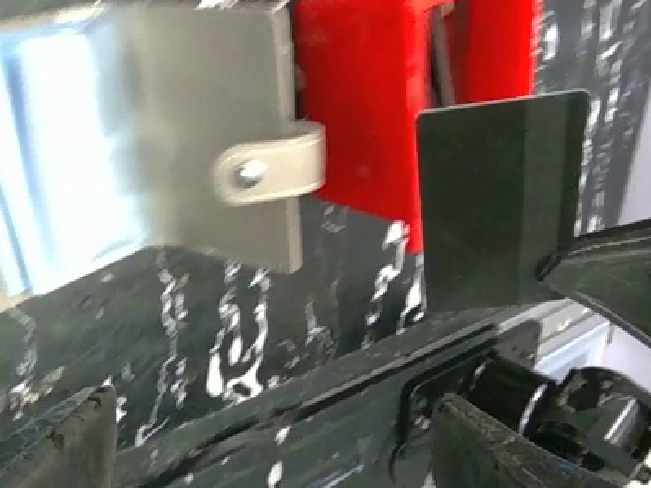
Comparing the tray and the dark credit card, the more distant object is the tray.
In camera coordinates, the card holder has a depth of 274 millimeters.
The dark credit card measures 51 millimeters across.
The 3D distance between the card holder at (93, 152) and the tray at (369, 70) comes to 130 millimeters.
